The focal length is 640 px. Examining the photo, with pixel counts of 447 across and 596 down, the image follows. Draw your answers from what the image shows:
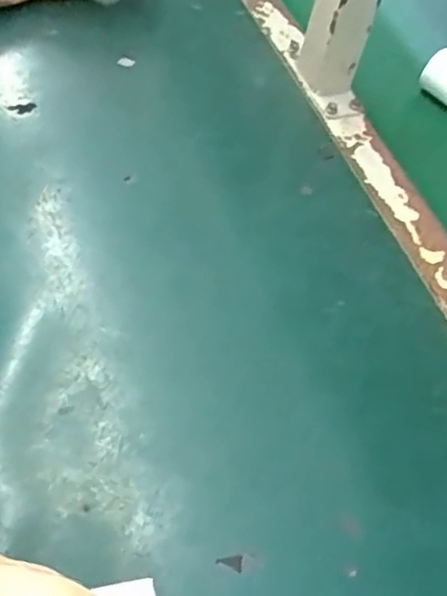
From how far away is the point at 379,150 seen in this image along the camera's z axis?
1.847 feet

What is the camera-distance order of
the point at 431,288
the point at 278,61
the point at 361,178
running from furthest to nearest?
the point at 278,61
the point at 361,178
the point at 431,288

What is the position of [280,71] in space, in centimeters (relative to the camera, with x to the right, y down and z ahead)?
(5.4, -21.6, 62.6)

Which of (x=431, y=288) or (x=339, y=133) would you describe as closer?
(x=431, y=288)

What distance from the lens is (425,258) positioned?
490 mm

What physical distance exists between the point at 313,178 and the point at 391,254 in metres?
0.091

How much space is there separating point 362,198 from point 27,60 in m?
0.348

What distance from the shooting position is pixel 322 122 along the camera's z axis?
578 millimetres

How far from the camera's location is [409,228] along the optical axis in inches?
19.96

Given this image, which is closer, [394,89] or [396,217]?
[396,217]

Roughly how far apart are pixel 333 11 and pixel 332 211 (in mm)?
181

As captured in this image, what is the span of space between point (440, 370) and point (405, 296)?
63mm

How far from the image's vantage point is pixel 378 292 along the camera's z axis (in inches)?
18.32

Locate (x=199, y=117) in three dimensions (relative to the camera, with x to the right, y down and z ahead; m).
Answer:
(-0.021, -0.159, 0.569)

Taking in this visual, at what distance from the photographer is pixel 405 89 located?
0.640 m

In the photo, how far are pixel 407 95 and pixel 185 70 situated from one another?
21.8cm

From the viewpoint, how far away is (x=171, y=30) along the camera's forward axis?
65.3 centimetres

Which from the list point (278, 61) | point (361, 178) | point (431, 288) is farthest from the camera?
point (278, 61)

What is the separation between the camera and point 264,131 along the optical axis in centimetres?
55.9

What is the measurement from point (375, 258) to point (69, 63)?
1.175 feet

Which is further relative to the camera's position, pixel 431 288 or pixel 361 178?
pixel 361 178

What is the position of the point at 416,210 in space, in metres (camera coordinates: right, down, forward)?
(0.151, -0.068, 0.519)

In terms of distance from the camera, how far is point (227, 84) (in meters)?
0.598
